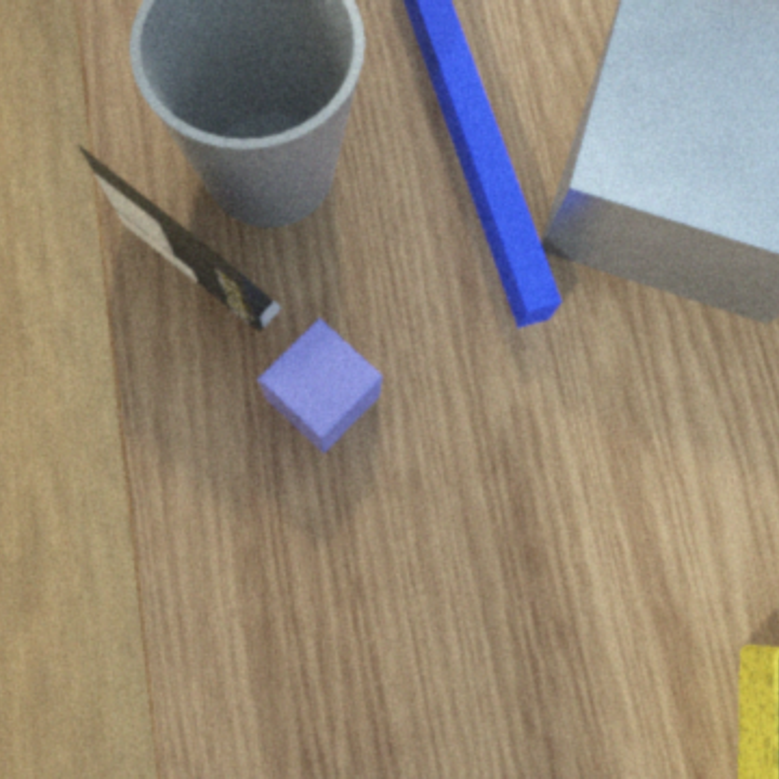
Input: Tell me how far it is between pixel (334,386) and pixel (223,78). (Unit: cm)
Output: 12.2 cm
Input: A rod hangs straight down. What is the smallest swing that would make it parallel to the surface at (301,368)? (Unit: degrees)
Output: 90 degrees
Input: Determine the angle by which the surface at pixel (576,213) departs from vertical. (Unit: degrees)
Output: 0 degrees
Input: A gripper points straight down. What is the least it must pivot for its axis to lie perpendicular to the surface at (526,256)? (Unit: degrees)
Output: 0 degrees
